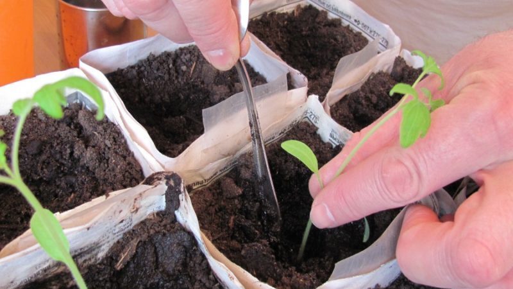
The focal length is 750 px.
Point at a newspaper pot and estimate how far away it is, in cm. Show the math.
Location: (192, 110)
Opposite edges: (81, 66), (296, 106)
Span in pixels = sqrt((296 - 81)**2 + (106 - 66)**2) = 219 px
Real span ~ 10.6 cm
Distance from the camera = focal length * real span / span in pixels = 750 * 10.6 / 219 = 36.3 cm
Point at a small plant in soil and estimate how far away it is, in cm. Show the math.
Location: (408, 129)
Opposite edges: (298, 254), (442, 77)
Span in pixels = sqrt((442 - 298)**2 + (254 - 77)**2) = 228 px
Real span ~ 7.2 cm
Distance from the camera = focal length * real span / span in pixels = 750 * 7.2 / 228 = 23.7 cm
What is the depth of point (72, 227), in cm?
27.3
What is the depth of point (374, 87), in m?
0.378
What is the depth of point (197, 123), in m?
0.358
